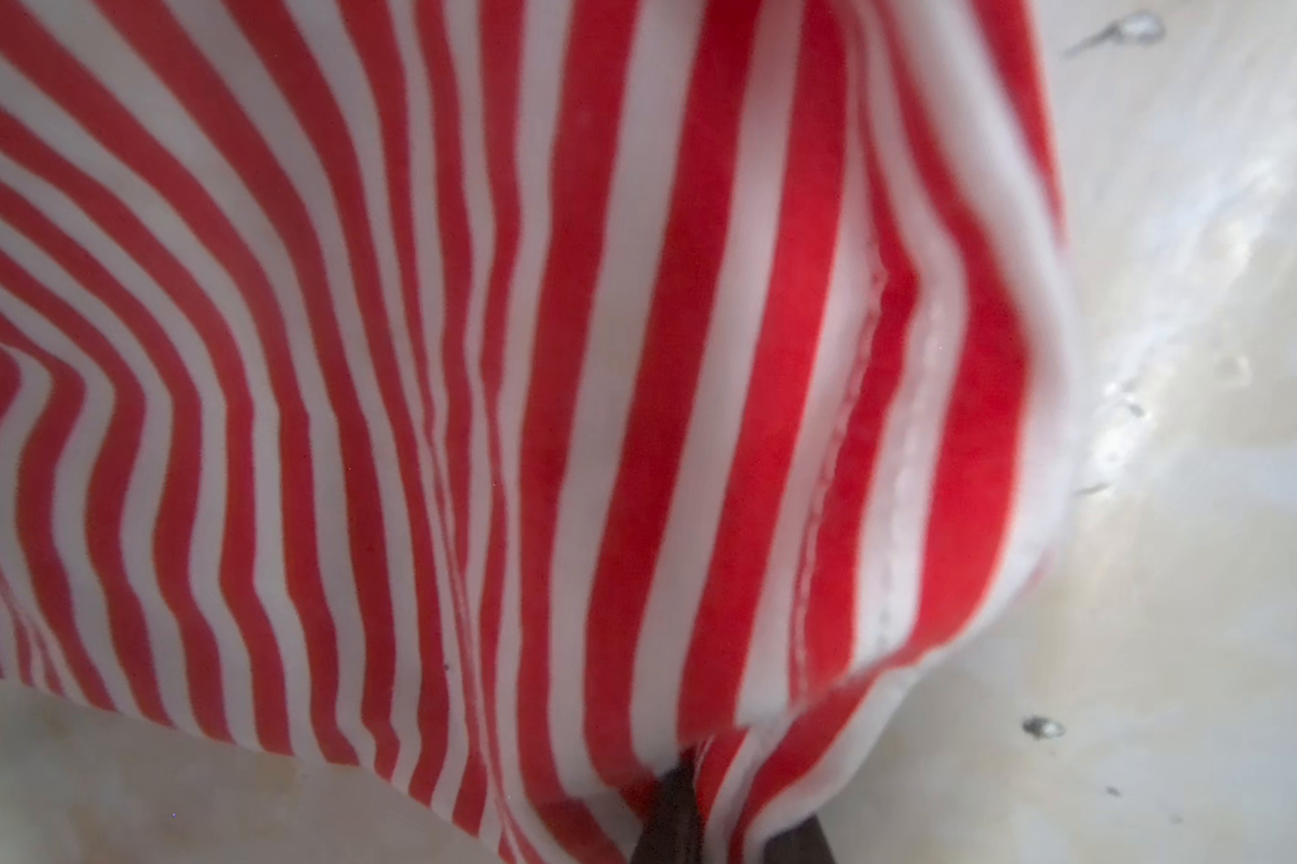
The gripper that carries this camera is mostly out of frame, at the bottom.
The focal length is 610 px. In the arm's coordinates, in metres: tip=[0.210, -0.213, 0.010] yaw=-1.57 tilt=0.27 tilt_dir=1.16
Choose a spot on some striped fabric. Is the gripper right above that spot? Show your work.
Striped fabric: pixel (457, 338)
Where the gripper would land: (716, 820)
Gap right in the picture ≈ -0.035 m
Gap up in the picture ≈ 0.067 m
Picture right, in the arm's axes = (cos(yaw), sin(yaw)) = (cos(-1.57), sin(-1.57)) = (0.001, -1.000)
Picture up, in the arm's axes = (-sin(yaw), cos(yaw)) = (1.000, 0.001)
Move = gap right · picture right + gap up · picture up = -0.035 · (0.001, -1.000) + 0.067 · (1.000, 0.001) = (0.067, 0.035) m
Target = tip + move = (0.210, -0.213) + (0.067, 0.035) = (0.277, -0.178) m
Length of the move = √(0.067² + 0.035²) = 0.076 m
Lined up (within 0.02 m)? 0.076 ≥ 0.02, so no
